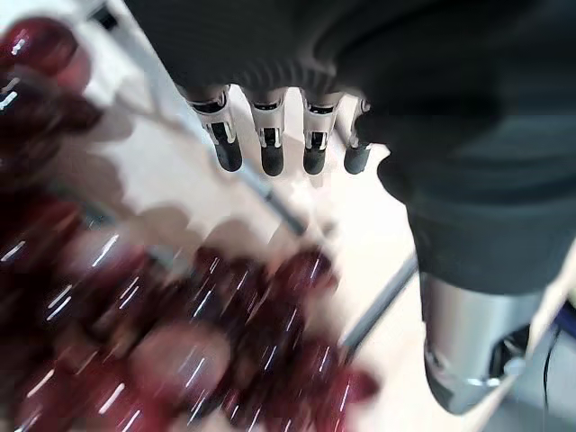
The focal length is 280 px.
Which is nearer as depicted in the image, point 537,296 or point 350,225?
point 537,296

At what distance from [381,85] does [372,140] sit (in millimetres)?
14

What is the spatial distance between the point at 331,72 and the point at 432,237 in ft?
0.138

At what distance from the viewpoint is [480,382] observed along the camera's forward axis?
0.246 feet

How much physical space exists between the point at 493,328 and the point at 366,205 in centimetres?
16.9

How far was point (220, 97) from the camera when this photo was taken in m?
0.121

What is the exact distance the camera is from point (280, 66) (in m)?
0.065

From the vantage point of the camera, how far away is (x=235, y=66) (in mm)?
69

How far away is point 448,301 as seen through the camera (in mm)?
69

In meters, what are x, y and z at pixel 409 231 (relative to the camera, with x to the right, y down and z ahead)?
(0.084, -0.001, 0.206)

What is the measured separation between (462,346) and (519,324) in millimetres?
14

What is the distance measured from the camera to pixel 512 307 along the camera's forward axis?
62 mm

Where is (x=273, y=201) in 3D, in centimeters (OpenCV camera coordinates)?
(-1.4, -2.2, 19.7)

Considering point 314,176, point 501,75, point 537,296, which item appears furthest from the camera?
point 314,176

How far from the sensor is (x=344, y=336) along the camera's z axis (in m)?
0.190

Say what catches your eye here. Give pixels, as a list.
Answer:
- red grapes [225, 333]

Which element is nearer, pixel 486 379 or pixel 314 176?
pixel 486 379

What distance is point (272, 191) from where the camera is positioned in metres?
0.194
